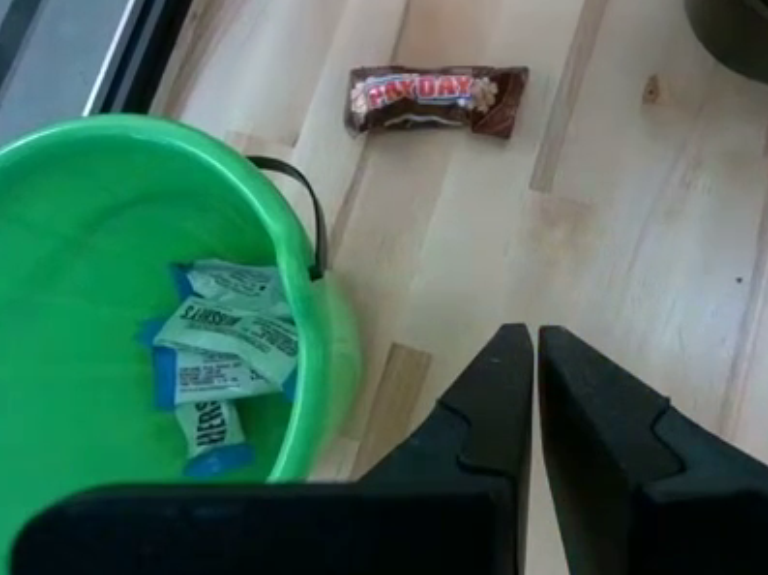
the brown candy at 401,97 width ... 0.030 metres
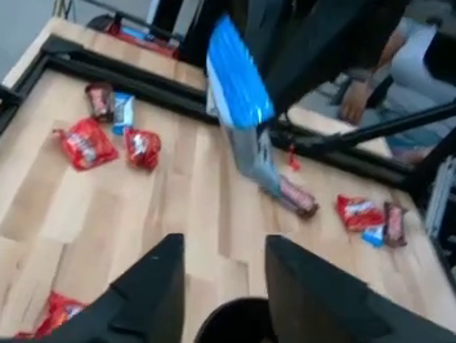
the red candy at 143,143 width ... 0.048 metres
